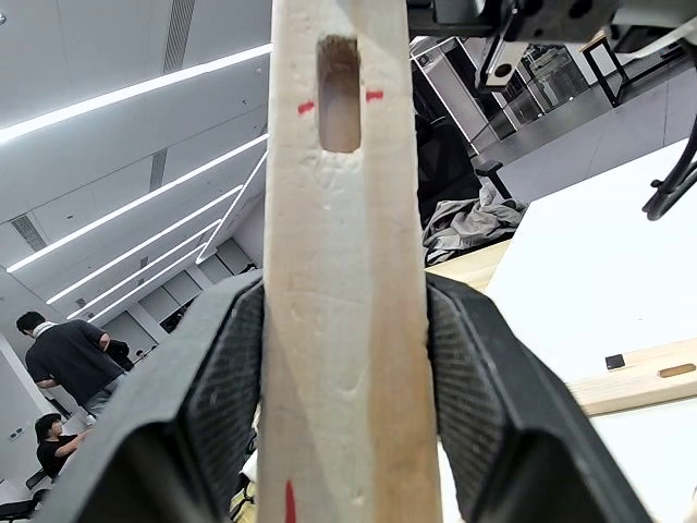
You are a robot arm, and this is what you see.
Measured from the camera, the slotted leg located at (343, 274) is seventy-eight millimetres away.
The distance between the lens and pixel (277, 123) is eighty-six millimetres.
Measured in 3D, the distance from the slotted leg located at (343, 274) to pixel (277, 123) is forty-three millimetres.
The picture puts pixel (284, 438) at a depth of seventy-one millimetres.
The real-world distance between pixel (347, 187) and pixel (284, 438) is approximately sixty millimetres.
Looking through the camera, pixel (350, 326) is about seventy-five millimetres away.
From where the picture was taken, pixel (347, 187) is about eighty-two millimetres away.
